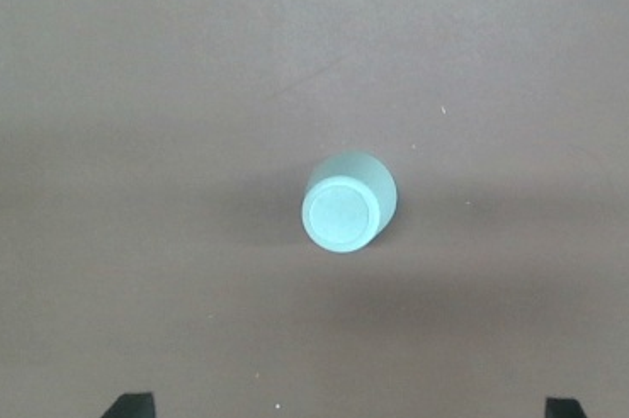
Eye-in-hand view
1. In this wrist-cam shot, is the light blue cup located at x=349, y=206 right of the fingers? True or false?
false
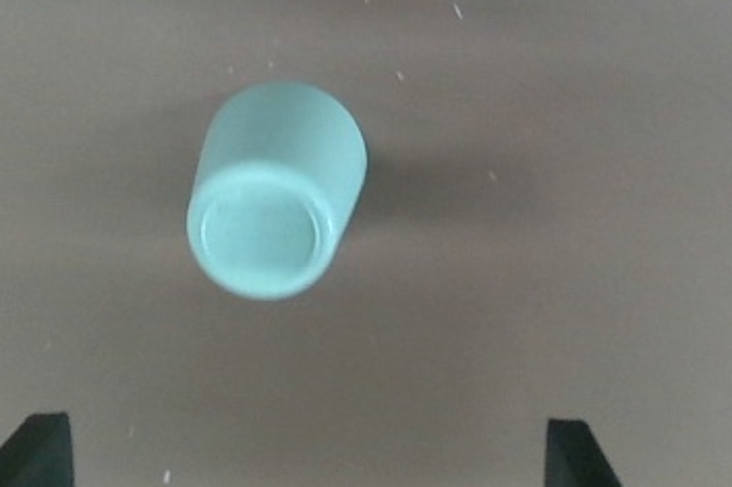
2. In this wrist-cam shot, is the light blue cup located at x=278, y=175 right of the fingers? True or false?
false
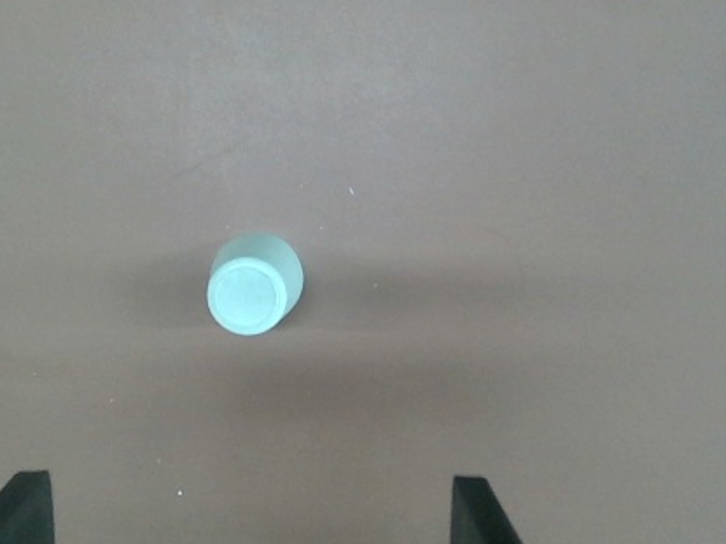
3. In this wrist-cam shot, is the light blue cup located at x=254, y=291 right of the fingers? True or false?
false
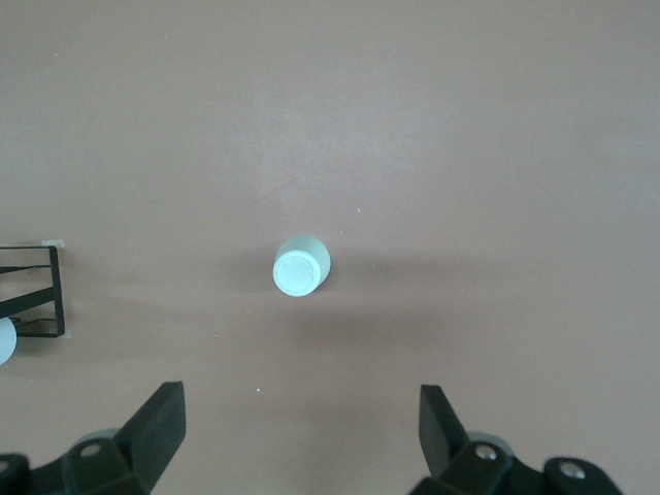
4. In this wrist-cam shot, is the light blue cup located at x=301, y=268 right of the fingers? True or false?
false
